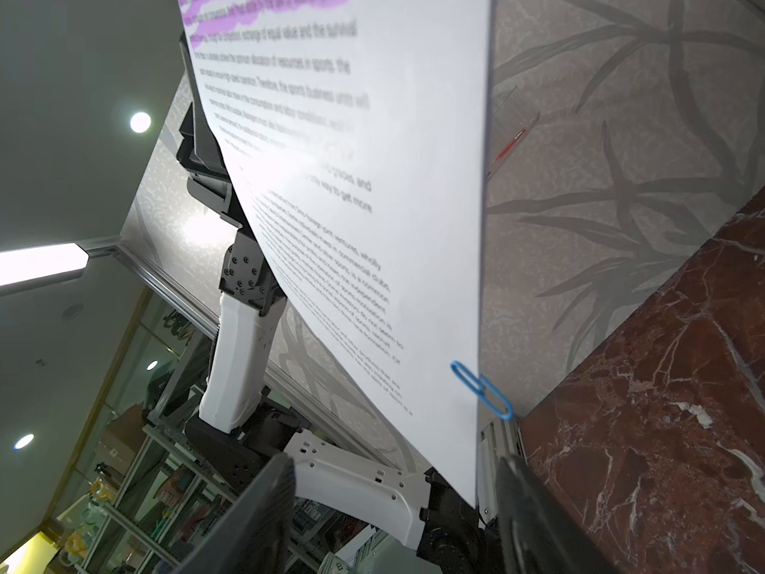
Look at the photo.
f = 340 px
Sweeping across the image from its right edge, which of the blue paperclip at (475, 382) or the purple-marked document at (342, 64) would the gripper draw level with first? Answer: the blue paperclip
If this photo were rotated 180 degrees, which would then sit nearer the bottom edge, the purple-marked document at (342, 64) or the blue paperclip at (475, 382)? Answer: the purple-marked document
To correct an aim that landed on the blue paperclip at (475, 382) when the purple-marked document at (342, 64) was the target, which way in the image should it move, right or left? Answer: left
